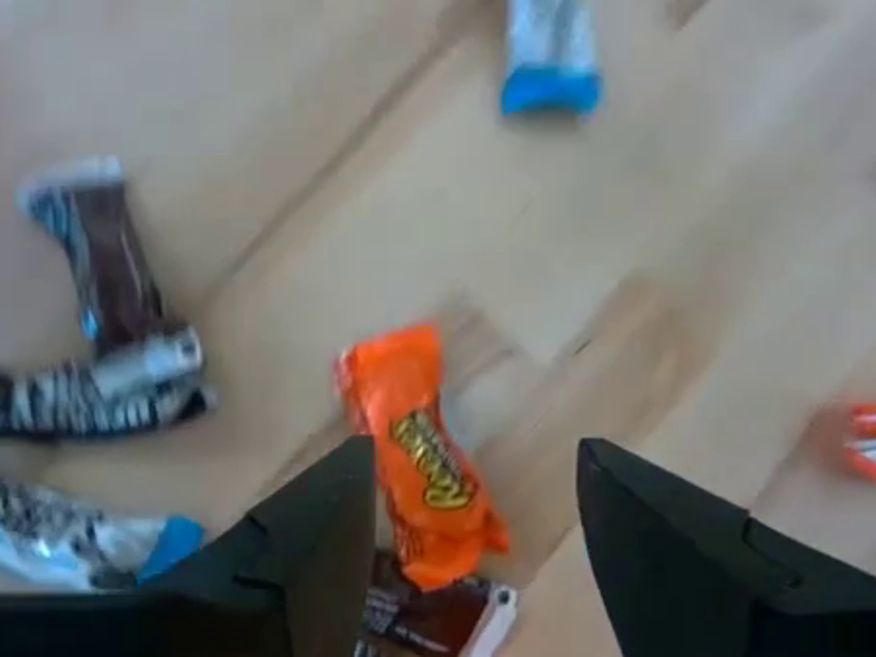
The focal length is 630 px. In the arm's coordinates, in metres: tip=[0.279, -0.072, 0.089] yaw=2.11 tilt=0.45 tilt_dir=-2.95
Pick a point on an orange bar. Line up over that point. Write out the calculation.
Orange bar: pixel (427, 462)
Where the gripper would land: (413, 437)
Gap right in the image ≈ 0.005 m
Gap up in the image ≈ -0.008 m
Image right, in the arm's axes = (cos(yaw), sin(yaw)) = (cos(2.11), sin(2.11)) = (-0.513, 0.858)
Image up, in the arm's axes = (-sin(yaw), cos(yaw)) = (-0.858, -0.513)
Move = gap right * image right + gap up * image up = 0.005 * (-0.513, 0.858) + (-0.008) * (-0.858, -0.513) = (0.004, 0.008) m
New position = tip + move = (0.279, -0.072) + (0.004, 0.008) = (0.283, -0.064) m
Length of the move = sqrt(0.004^2 + 0.008^2) = 0.009 m
Lined up before the move (within 0.02 m)? 0.009 < 0.02, so yes
